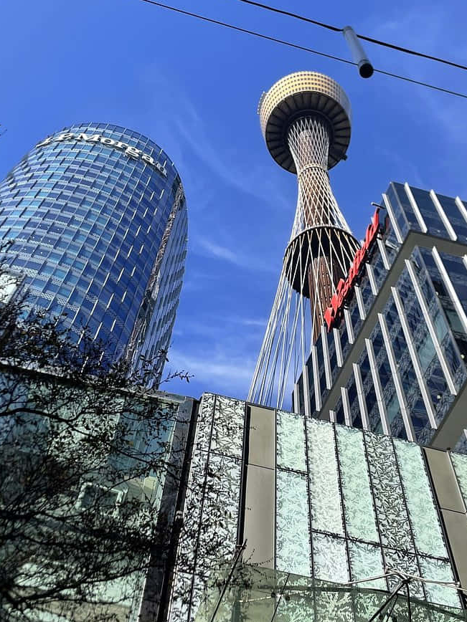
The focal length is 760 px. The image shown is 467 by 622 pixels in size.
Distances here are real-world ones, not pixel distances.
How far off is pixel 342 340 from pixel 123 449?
3914 centimetres

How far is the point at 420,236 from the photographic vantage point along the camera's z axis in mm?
43139

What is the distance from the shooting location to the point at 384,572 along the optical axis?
47.7 ft

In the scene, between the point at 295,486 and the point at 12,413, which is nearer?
the point at 12,413

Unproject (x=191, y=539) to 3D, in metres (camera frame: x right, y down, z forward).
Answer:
(-0.71, 3.88, 13.06)

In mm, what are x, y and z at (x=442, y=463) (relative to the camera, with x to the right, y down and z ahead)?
(5182, 3768, 18475)

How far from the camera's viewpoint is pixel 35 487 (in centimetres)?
1055

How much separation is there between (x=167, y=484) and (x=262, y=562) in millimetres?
2272

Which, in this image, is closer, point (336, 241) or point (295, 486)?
point (295, 486)

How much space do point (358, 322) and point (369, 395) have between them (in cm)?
722

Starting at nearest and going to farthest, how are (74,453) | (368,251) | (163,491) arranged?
(74,453) → (163,491) → (368,251)

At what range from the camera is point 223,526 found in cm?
1436

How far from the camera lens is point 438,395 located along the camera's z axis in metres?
33.3

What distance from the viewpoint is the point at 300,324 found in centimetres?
5440

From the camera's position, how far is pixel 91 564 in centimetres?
1043

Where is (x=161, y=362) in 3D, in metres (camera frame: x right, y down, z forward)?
(-1.33, 0.94, 14.14)

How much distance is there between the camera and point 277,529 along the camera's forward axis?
14.9m

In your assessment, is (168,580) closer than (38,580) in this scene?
No

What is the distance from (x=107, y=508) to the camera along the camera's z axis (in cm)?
1170

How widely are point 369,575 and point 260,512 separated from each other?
7.93 ft

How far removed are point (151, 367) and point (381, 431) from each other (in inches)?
1025

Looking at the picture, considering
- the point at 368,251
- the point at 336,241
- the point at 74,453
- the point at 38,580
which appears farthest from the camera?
the point at 336,241

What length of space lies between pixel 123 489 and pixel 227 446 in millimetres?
4159
